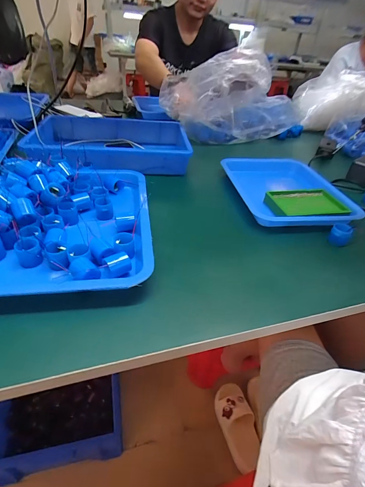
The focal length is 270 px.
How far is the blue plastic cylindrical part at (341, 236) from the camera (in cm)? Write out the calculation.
Endpoints: (329, 234), (353, 234)
Real span ≈ 4.2 cm
Apparent span = 353 − 329 = 24 px
Depth = focal length × real span / apparent span = 270 × 4.2 / 24 = 47.2 cm
